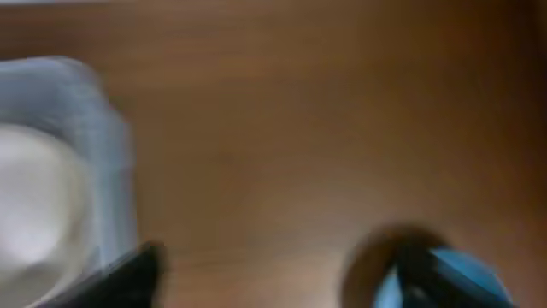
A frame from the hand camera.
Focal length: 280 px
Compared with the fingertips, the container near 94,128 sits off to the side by 0.240 metres left.
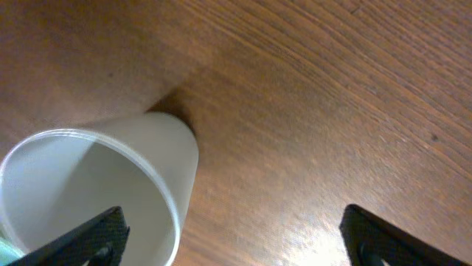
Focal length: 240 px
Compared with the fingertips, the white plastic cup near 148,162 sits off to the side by 0.034 metres left.
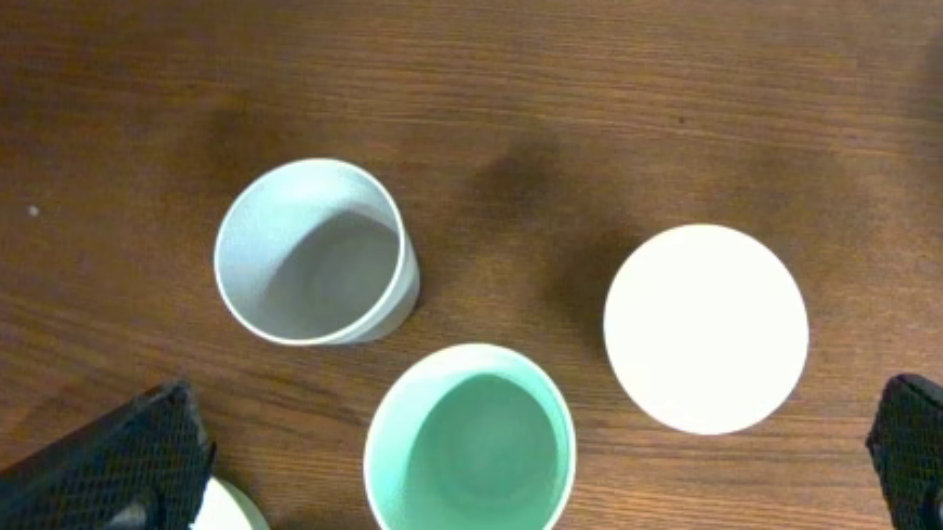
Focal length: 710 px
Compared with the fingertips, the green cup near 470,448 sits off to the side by 0.035 metres left.
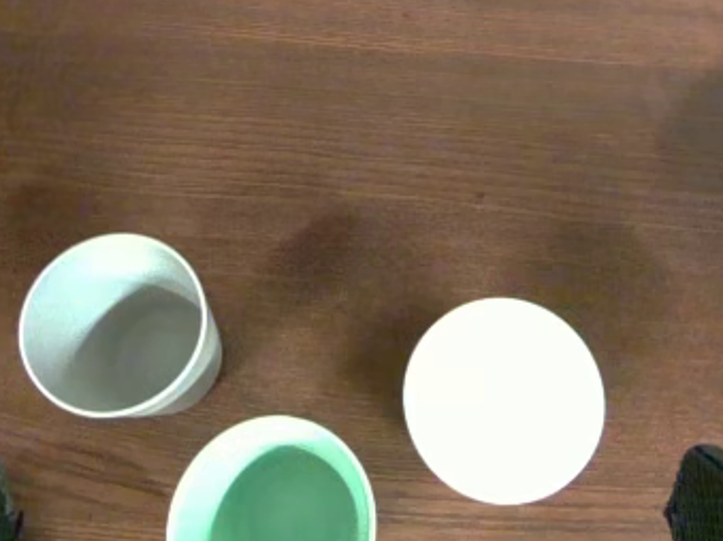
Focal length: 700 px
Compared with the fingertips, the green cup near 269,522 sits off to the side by 0.037 metres left.
